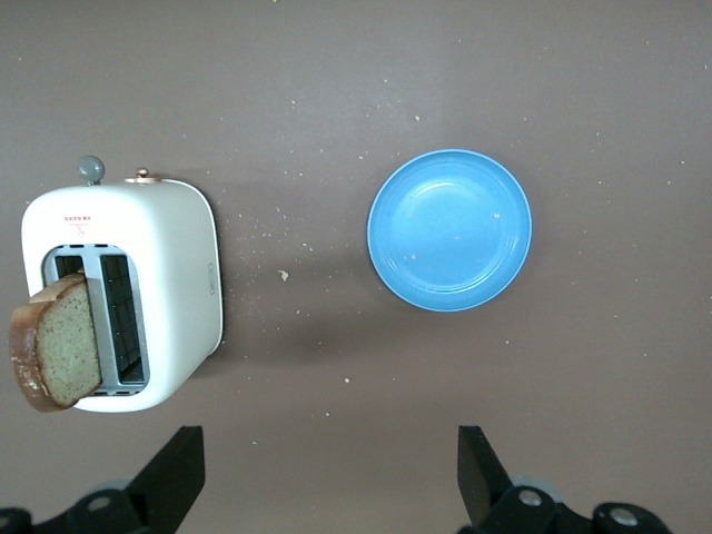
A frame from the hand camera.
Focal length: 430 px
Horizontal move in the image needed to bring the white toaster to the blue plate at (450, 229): right.
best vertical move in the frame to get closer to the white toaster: up
